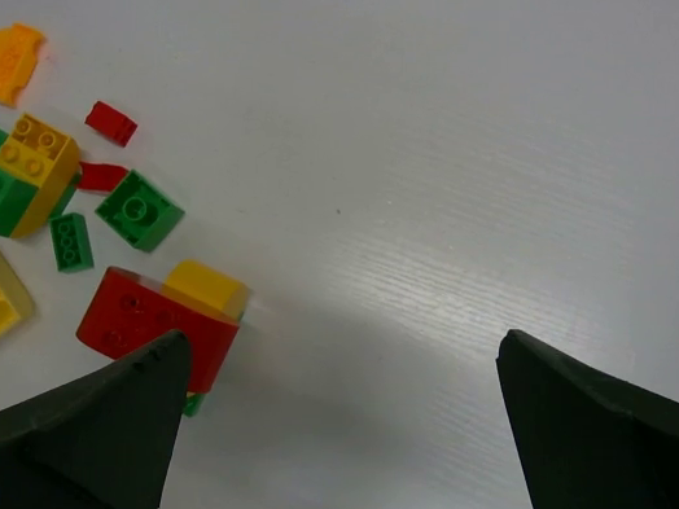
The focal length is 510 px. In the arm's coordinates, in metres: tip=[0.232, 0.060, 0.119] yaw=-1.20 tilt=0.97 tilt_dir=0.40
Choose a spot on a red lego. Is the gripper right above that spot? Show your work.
Red lego: at (105, 119)
Where the gripper would land: (357, 334)
Gap right in the image ≈ -0.141 m
Gap up in the image ≈ 0.121 m
Image right, in the arm's axes = (cos(yaw), sin(yaw)) = (cos(-1.20), sin(-1.20)) = (0.362, -0.932)
Image up, in the arm's axes = (-sin(yaw), cos(yaw)) = (0.932, 0.362)
Move = gap right × image right + gap up × image up = -0.141 × (0.362, -0.932) + 0.121 × (0.932, 0.362) = (0.062, 0.175) m
Goal = tip + move = (0.232, 0.060) + (0.062, 0.175) = (0.294, 0.235) m
Distance to move = √(0.062² + 0.175²) = 0.186 m
Lined up (within 0.02 m)? 0.186 ≥ 0.02, so no
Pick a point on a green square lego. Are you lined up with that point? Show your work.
Green square lego: at (138, 210)
Where the gripper would land: (357, 334)
Gap right in the image ≈ -0.121 m
Gap up in the image ≈ 0.070 m
Image right, in the arm's axes = (cos(yaw), sin(yaw)) = (cos(-1.20), sin(-1.20)) = (0.362, -0.932)
Image up, in the arm's axes = (-sin(yaw), cos(yaw)) = (0.932, 0.362)
Move = gap right × image right + gap up × image up = -0.121 × (0.362, -0.932) + 0.070 × (0.932, 0.362) = (0.021, 0.138) m
Goal = tip + move = (0.232, 0.060) + (0.021, 0.138) = (0.253, 0.198) m
Distance to move = √(0.021² + 0.138²) = 0.140 m
Lined up (within 0.02 m)? 0.140 ≥ 0.02, so no
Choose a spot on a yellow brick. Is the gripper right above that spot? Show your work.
Yellow brick: at (209, 290)
Where the gripper would land: (357, 334)
Gap right in the image ≈ -0.069 m
Gap up in the image ≈ 0.021 m
Image right, in the arm's axes = (cos(yaw), sin(yaw)) = (cos(-1.20), sin(-1.20)) = (0.362, -0.932)
Image up, in the arm's axes = (-sin(yaw), cos(yaw)) = (0.932, 0.362)
Move = gap right × image right + gap up × image up = -0.069 × (0.362, -0.932) + 0.021 × (0.932, 0.362) = (-0.005, 0.072) m
Goal = tip + move = (0.232, 0.060) + (-0.005, 0.072) = (0.227, 0.132) m
Distance to move = √((-0.005)² + 0.072²) = 0.072 m
Lined up (within 0.02 m)? 0.072 ≥ 0.02, so no
